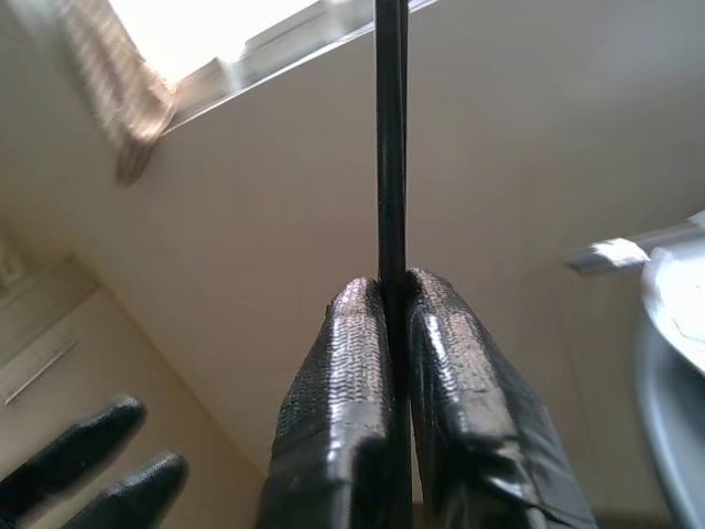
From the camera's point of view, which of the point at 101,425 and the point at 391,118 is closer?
the point at 391,118

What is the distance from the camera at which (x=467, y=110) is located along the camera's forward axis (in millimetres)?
505

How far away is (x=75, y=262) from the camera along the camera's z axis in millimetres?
857

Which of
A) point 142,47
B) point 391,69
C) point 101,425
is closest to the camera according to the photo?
point 391,69

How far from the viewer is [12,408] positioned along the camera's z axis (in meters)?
0.72

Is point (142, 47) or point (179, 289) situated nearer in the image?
point (142, 47)

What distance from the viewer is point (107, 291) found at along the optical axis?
891mm

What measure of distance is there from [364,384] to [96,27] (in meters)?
0.73

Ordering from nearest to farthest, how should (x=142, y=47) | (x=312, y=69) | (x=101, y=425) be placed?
(x=101, y=425) → (x=312, y=69) → (x=142, y=47)

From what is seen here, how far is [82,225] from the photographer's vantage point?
0.86 metres

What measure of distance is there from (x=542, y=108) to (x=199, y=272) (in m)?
0.62

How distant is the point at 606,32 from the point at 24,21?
0.73 meters

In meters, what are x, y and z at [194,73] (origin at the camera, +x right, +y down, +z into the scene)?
(-0.248, -0.288, 0.693)

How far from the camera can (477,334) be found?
0.07 metres

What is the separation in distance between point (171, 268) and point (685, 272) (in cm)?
78.8

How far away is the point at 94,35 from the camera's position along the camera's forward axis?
1.997 ft

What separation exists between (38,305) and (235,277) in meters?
0.35

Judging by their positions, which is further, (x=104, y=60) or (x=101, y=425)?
(x=104, y=60)

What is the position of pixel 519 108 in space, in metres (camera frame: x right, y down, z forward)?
(0.180, -0.163, 0.486)

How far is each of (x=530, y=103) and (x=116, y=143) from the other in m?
0.58

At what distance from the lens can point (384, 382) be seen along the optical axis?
62 mm

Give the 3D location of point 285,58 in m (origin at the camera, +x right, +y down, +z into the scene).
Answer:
(-0.097, -0.284, 0.634)

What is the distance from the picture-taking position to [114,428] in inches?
8.80
